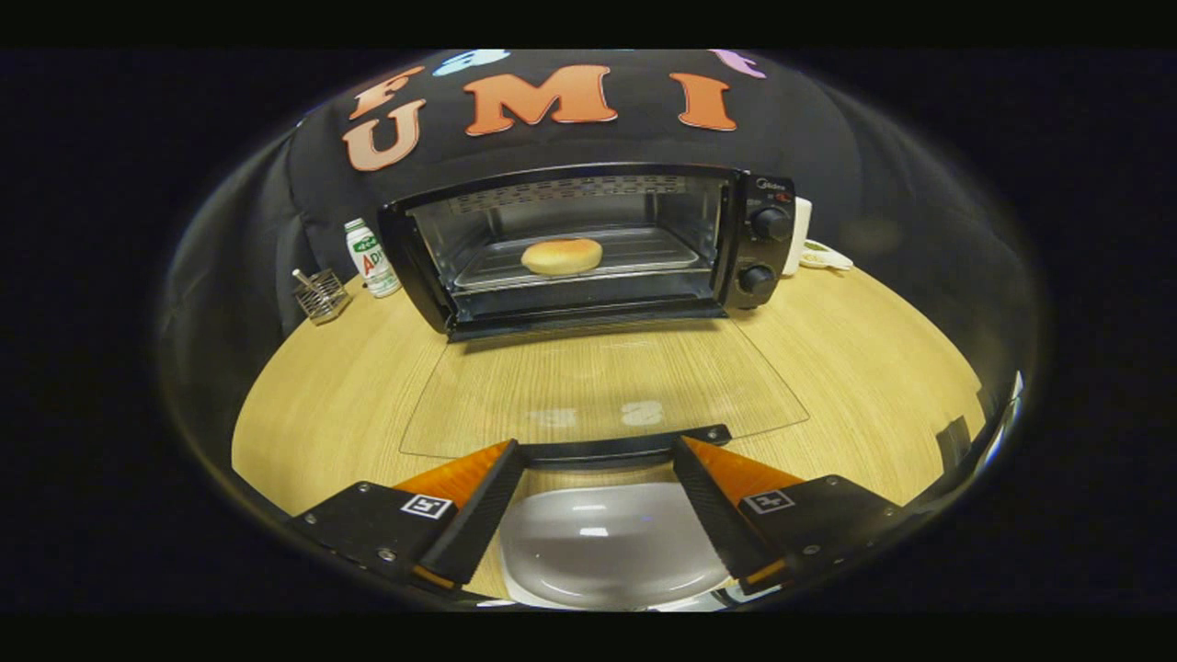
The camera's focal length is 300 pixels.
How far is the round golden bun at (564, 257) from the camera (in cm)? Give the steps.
Actual size ≈ 7.1 cm
Opposite edges: (520, 260), (602, 255)
Size in pixels = sqrt((602 - 520)^2 + (260 - 255)^2) = 82 px
Depth = focal length * actual size / size in pixels = 300 * 7.1 / 82 = 26.0 cm
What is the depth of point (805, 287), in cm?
38.4
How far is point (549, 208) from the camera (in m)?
0.404
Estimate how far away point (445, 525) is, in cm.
6.8
